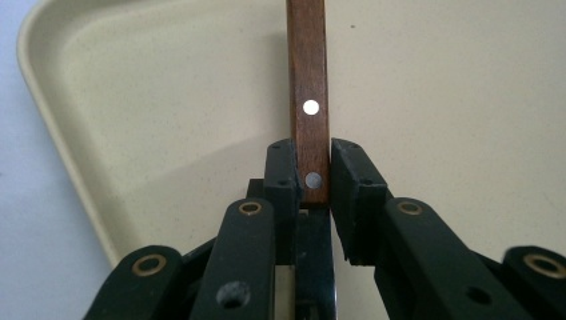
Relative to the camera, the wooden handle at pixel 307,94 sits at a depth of 4 inches.
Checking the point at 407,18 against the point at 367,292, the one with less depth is the point at 367,292.
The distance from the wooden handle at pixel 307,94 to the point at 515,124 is 6 inches.
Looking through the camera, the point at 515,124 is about 7 inches away.
